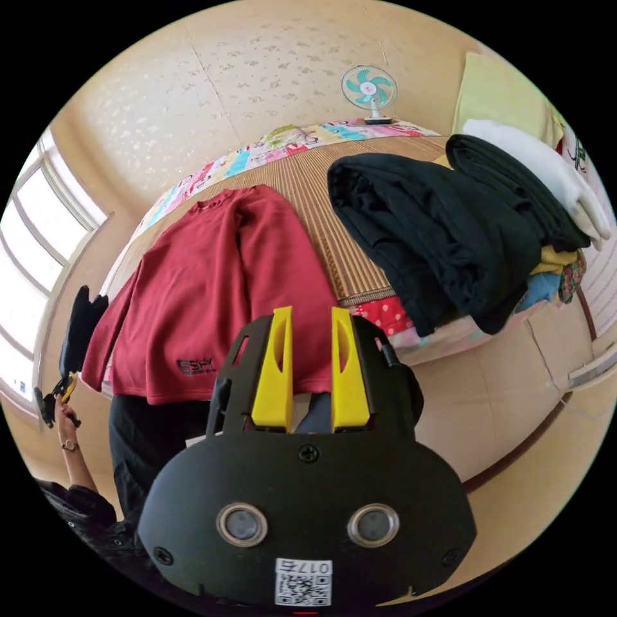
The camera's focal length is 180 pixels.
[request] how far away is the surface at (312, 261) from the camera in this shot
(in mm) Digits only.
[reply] 266
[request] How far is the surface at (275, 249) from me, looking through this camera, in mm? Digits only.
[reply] 286
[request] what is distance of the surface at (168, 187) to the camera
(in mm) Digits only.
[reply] 1164
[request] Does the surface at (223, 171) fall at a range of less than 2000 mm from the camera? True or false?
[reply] true
